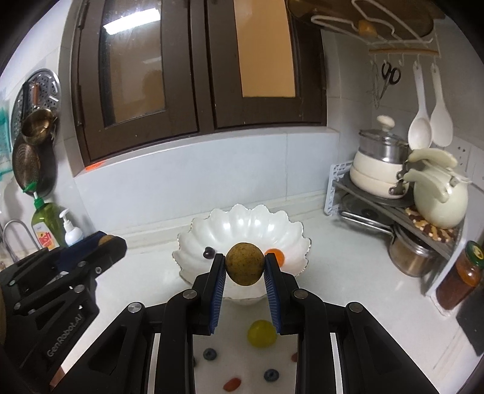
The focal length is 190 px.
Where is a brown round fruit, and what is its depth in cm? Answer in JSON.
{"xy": [244, 264], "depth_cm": 11.3}
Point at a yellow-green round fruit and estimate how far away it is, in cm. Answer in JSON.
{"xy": [262, 333], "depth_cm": 23.2}
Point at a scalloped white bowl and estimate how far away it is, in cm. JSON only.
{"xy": [242, 224], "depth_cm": 48.9}
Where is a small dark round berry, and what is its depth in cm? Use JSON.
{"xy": [208, 252], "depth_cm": 41.5}
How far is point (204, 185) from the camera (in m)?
0.465
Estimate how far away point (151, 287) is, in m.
0.359
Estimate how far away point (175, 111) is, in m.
0.413
